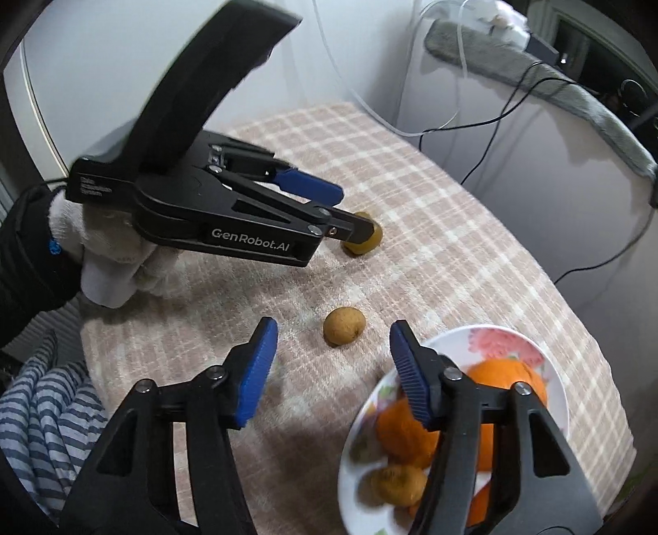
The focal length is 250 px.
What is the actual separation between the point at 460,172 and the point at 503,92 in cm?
18.8

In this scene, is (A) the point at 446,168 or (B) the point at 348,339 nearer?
(B) the point at 348,339

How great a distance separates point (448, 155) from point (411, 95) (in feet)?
0.487

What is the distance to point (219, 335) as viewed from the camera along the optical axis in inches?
6.39

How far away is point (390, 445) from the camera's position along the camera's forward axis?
0.311 feet

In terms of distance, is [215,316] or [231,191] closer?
[231,191]

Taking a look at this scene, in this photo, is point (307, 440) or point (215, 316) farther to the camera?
point (215, 316)

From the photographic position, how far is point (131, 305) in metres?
0.164

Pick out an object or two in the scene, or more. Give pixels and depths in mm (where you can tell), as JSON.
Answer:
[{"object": "small brown fruit", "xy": [344, 326], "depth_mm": 153}, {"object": "flowered plate", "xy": [544, 361]}]

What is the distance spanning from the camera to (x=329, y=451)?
124 millimetres

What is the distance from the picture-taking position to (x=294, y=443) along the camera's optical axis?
0.414ft

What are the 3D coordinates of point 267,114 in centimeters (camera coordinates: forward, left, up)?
(34.5, 10.0, 23.0)

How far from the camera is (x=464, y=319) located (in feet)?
0.589

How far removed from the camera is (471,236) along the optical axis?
228 millimetres

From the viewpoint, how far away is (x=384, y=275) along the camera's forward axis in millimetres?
199

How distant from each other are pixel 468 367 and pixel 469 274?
0.091 meters

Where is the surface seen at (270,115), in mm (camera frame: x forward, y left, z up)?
(342, 95, 225)

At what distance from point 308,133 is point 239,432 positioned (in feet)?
1.106
